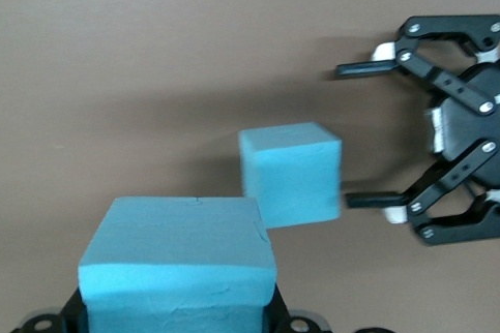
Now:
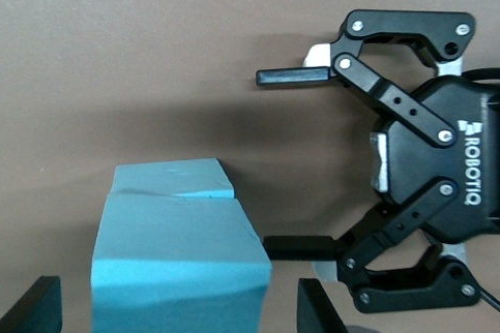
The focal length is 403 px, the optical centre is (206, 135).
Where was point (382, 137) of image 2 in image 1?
[436, 111]
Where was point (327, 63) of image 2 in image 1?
[391, 57]
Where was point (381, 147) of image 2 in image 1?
[435, 119]
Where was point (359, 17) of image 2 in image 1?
[415, 21]
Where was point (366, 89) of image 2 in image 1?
[422, 75]
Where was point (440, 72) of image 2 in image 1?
[480, 60]
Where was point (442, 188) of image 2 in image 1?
[484, 147]
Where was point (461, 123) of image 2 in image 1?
[497, 98]
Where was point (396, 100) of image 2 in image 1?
[446, 83]
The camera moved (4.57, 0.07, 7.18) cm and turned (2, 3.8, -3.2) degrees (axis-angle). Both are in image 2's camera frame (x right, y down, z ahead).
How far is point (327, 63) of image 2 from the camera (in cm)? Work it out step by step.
Same point in image 1: (391, 57)
Lens distortion: small
Without the rotation = (391, 57) rotated by (-2, -3.8, 3.2) degrees = (362, 83)
Parallax in x = 362 − 327 = 35 px
Pixels from centre = 362 − 206 = 156 px
Depth = (focal length × move right − pixels from centre × move ahead) / parallax = (403 × 4.57 − 156 × 7.18) / 35 = (1841.71 − 1120.08) / 35 = 721.63 / 35 = 20.6 cm
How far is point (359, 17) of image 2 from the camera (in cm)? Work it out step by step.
Same point in image 1: (415, 21)
Lens distortion: small
Without the rotation = (415, 21) rotated by (-2, -3.8, 3.2) degrees = (386, 50)
Parallax in y = 50 − 17 = 33 px
Pixels from centre = 50 − 135 = -85 px
Depth = (focal length × move down − pixels from centre × move ahead) / parallax = (403 × 0.07 − (-85) × 7.18) / 33 = (28.21 − (-610.3)) / 33 = 638.51 / 33 = 19.3 cm
